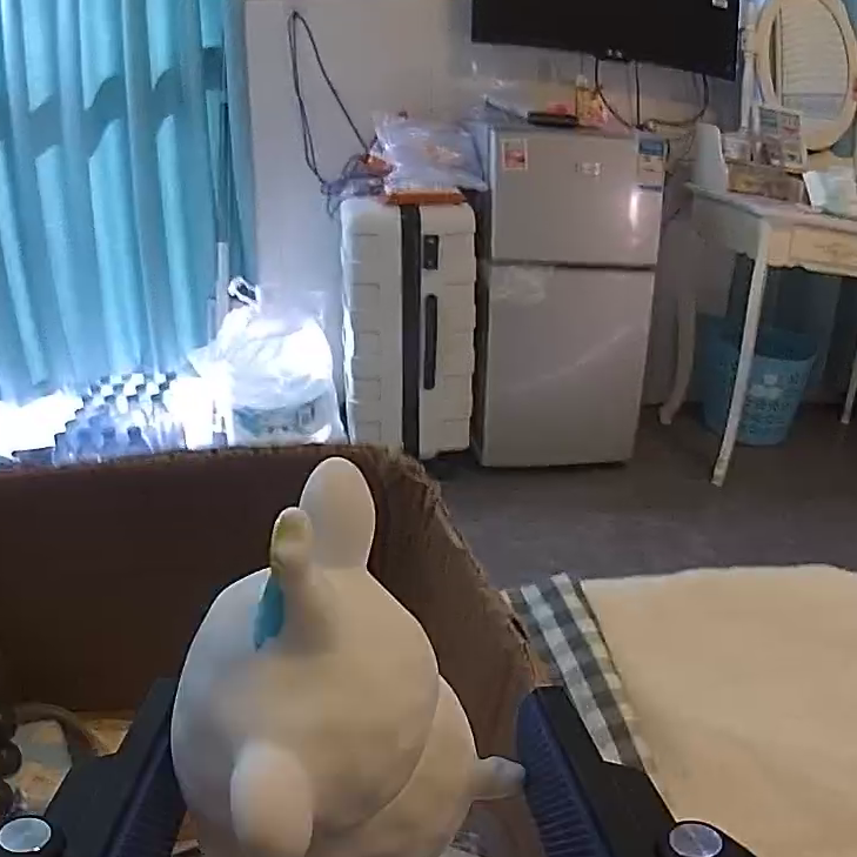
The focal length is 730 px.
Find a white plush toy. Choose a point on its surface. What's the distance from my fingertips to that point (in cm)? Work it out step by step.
Where the fingertips would meet: at (365, 710), depth ≈ 12.9 cm
White plush toy: at (325, 757), depth ≈ 9.0 cm
Forward = object depth − fingertip depth = 9.0 − 12.9 = -3.9 cm
Right of the fingertips ≈ -0.6 cm
Down from the fingertips ≈ -0.5 cm
Distance = √(forward² + right² + down²) = √((-3.9)² + (-0.6)² + (-0.5)²) = 4.0 cm
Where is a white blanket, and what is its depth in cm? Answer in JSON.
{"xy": [815, 715], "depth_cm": 32.6}
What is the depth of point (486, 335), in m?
1.53
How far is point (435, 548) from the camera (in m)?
0.24
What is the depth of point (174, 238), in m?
1.83
